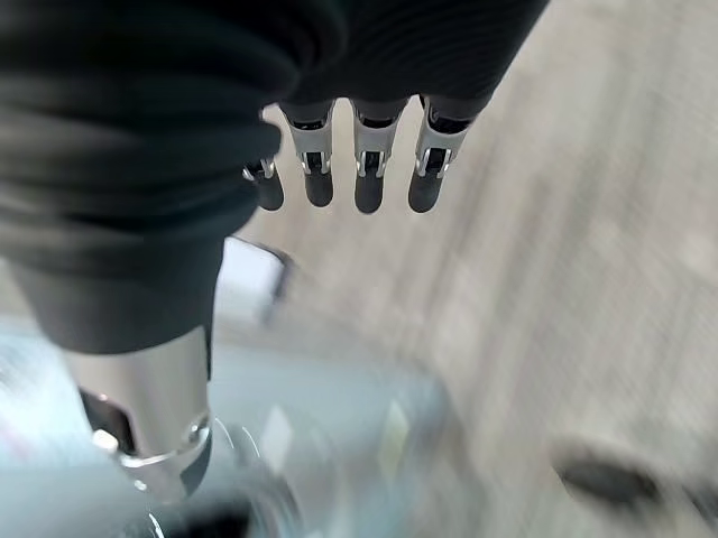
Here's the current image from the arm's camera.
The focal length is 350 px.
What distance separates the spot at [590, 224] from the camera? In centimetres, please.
~54.5 cm
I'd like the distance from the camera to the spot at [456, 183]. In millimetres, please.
~677 mm
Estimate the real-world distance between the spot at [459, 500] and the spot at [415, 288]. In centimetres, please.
~36.3 cm
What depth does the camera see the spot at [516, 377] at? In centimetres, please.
~56.6 cm
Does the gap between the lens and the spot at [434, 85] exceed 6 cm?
Yes
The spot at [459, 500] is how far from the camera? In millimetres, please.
~577 mm
